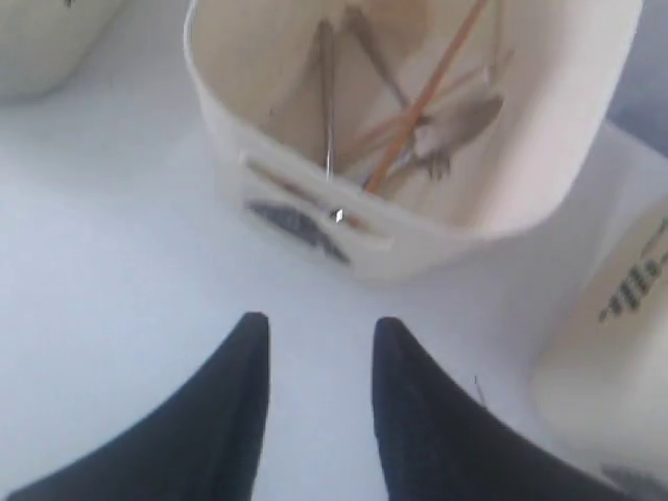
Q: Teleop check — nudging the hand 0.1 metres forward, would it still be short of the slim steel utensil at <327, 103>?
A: yep
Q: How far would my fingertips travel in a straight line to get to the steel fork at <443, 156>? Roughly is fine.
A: 0.28 metres
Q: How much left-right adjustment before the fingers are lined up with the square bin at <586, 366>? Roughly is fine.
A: right: 0.14 metres
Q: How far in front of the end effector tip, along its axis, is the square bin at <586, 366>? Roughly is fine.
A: 0.14 metres
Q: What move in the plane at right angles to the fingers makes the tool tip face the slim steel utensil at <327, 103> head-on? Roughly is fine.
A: left: 0.00 metres and up: 0.03 metres
